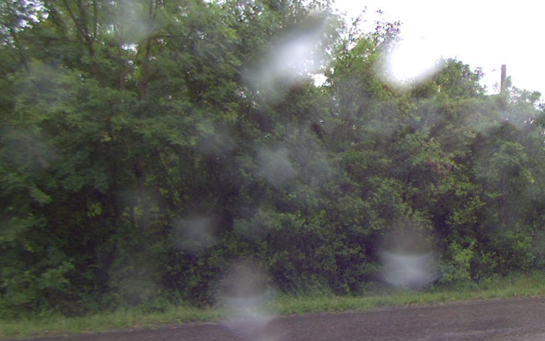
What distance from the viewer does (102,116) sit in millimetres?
9724

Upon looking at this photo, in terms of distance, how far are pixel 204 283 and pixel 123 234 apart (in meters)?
1.96

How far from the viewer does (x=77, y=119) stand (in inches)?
360

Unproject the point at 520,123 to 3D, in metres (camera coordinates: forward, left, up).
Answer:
(12.99, -6.30, 1.20)

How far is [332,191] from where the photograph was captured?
14.1 metres

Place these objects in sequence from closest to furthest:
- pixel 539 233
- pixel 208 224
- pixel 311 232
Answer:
pixel 208 224 → pixel 311 232 → pixel 539 233

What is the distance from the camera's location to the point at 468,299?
34.7 ft

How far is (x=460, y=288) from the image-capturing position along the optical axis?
11.2m

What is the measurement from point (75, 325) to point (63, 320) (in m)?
0.31

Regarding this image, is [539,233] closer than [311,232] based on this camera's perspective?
No

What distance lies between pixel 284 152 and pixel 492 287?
5.67 metres

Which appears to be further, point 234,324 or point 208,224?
point 208,224

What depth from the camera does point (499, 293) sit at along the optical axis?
1106 cm

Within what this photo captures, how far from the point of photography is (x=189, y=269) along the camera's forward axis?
12517mm

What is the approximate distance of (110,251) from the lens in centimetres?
1157

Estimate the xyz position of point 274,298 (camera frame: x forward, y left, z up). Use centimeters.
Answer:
(972, -4, -226)

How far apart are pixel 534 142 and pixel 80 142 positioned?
39.9ft

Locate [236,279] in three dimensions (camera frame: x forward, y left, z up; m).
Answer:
(10.79, 0.71, -2.10)

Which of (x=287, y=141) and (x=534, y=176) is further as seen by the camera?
(x=534, y=176)

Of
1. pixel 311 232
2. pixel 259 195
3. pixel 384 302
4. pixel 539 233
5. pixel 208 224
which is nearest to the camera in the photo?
pixel 384 302

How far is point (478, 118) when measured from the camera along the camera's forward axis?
44.4 feet

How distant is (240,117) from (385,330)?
5.86 m

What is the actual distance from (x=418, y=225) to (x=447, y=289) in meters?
2.67
